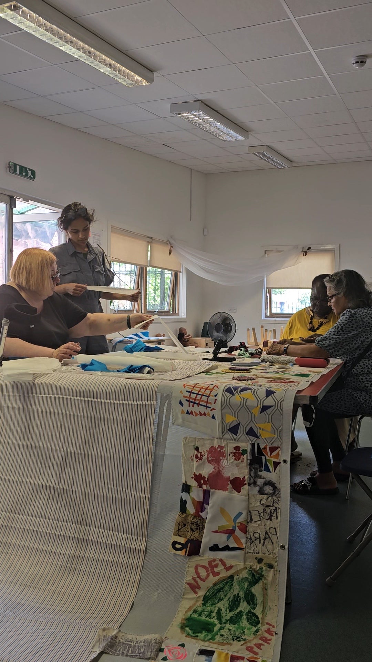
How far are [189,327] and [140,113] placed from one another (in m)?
3.55

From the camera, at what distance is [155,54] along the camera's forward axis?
3891mm

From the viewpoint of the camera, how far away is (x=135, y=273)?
22.8 ft

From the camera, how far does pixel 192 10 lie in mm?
3266

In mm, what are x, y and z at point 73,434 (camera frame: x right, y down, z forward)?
(-453, 417, 2131)

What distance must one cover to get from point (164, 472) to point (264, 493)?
1.28ft

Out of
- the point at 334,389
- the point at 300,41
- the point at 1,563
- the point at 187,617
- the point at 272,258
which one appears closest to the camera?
the point at 187,617

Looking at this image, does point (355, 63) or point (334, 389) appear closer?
point (334, 389)

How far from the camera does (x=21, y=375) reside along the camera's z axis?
2.24 meters

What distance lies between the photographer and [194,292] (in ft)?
26.7

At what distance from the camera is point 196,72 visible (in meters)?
4.24

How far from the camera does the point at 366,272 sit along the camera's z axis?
7.20 m

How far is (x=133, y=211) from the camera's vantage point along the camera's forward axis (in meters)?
6.54

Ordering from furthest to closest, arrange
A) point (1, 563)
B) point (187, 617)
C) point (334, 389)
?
point (334, 389) → point (1, 563) → point (187, 617)

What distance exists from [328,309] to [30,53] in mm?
2856

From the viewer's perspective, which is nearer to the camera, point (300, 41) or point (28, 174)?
point (300, 41)

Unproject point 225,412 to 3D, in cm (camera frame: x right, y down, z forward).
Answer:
(14, 29, 188)

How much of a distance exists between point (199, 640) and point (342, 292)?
6.80ft

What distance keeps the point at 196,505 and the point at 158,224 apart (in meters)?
5.57

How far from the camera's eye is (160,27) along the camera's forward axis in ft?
11.4

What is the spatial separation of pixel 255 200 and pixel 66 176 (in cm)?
335

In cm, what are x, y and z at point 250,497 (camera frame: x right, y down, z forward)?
(23, 58, 185)

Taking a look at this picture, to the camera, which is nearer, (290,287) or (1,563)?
(1,563)
